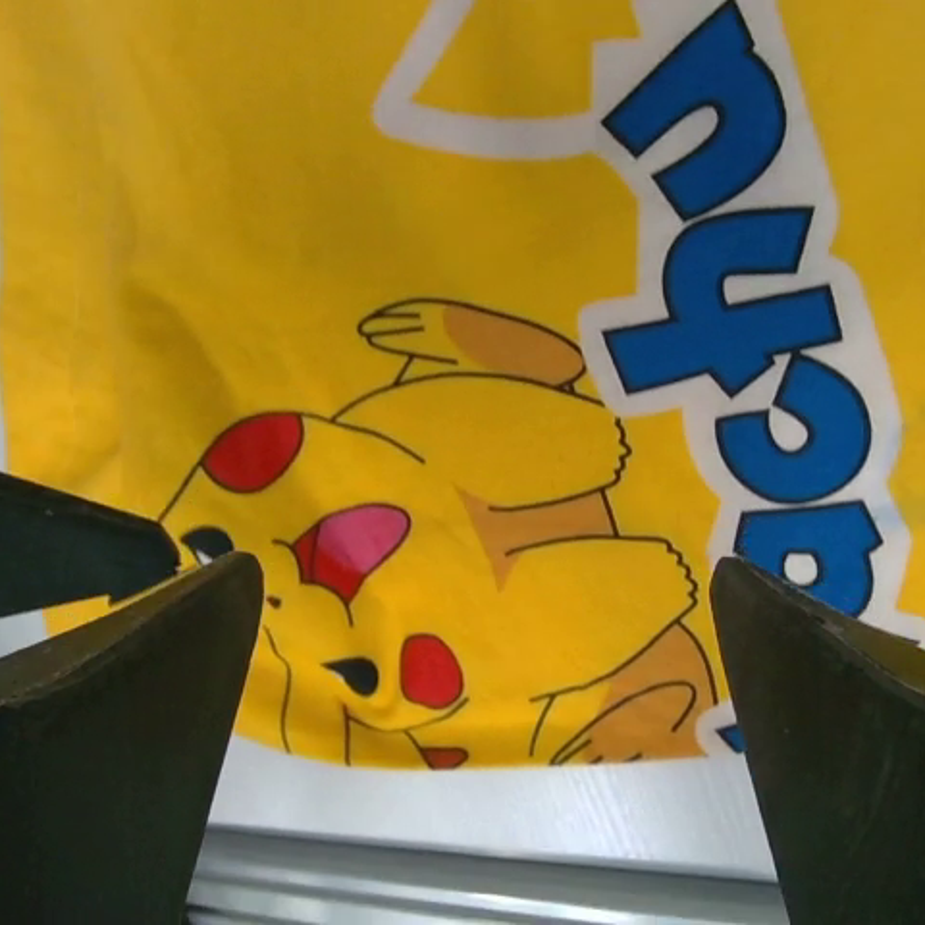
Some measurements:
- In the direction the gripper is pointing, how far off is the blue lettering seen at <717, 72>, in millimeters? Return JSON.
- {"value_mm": 128}
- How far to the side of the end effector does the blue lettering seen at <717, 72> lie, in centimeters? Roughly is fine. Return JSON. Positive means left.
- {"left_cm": -6}
